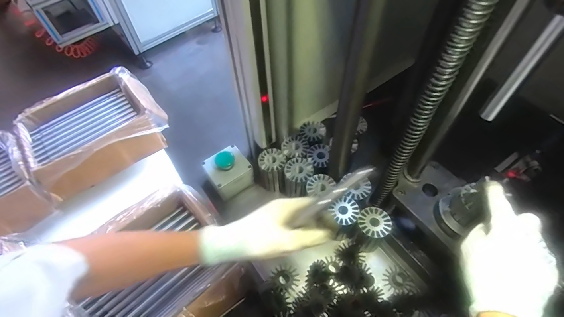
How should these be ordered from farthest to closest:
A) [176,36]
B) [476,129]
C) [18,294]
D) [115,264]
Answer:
1. [176,36]
2. [476,129]
3. [115,264]
4. [18,294]

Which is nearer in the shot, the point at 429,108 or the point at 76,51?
the point at 429,108

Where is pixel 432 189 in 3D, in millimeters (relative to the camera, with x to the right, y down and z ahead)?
(247, 50, 520)

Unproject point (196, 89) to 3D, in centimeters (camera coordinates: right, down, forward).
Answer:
(-57.7, -46.3, 208.5)

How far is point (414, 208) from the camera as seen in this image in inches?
20.02

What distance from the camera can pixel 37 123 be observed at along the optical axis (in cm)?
81.8

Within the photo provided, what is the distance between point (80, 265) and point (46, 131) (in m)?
0.62

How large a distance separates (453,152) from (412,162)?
0.42 meters

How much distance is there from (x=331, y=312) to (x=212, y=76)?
6.121ft

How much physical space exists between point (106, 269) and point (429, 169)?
1.650 feet

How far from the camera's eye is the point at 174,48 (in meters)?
2.41

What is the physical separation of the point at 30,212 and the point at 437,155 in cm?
101.5

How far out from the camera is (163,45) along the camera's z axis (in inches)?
92.66

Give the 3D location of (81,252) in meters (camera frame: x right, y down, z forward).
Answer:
(-0.229, 0.107, 0.350)

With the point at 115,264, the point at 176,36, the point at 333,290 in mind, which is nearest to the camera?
the point at 115,264

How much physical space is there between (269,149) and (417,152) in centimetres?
26.3

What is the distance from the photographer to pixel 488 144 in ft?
2.66

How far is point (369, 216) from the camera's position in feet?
1.74

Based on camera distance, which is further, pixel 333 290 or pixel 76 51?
pixel 76 51

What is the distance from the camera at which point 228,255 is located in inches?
14.71

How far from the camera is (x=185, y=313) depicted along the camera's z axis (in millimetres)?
510

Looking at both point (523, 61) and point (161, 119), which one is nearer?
point (523, 61)

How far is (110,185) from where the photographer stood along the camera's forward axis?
2.586ft
